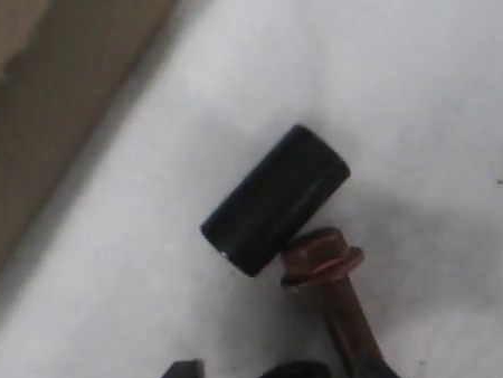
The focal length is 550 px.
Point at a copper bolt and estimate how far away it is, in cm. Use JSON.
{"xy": [320, 260], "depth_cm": 12.7}
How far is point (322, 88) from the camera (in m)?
0.135
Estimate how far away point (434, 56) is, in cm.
13.5
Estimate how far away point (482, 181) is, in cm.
13.8
